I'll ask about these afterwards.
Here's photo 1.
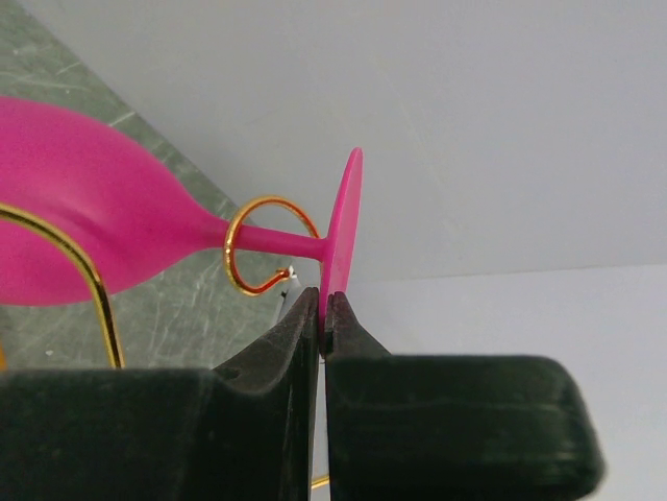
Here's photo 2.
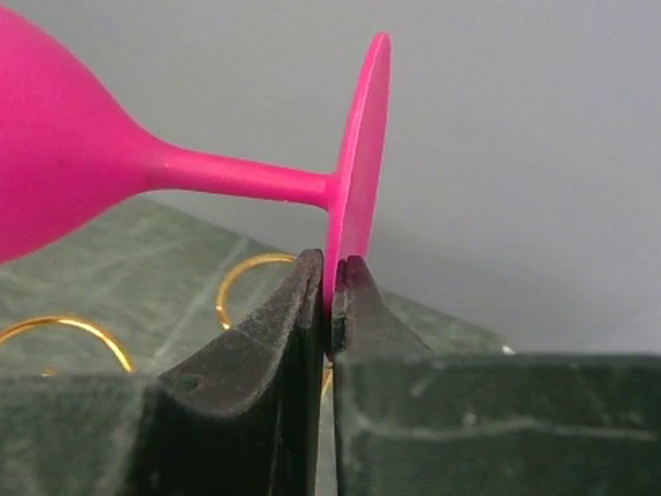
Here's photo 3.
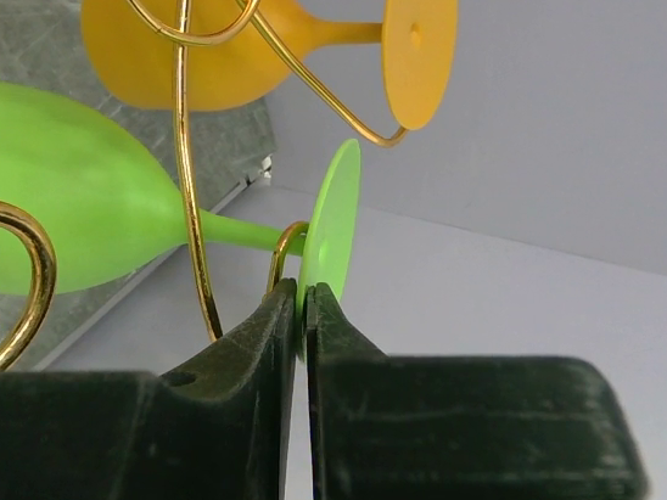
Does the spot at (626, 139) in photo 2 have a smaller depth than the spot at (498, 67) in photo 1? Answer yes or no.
No.
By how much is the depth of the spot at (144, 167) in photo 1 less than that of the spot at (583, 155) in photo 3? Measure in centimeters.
29.9 cm.
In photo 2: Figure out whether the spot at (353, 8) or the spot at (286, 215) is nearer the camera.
The spot at (353, 8).
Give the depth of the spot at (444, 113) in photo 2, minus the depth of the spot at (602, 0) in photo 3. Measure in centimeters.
13.2 cm.
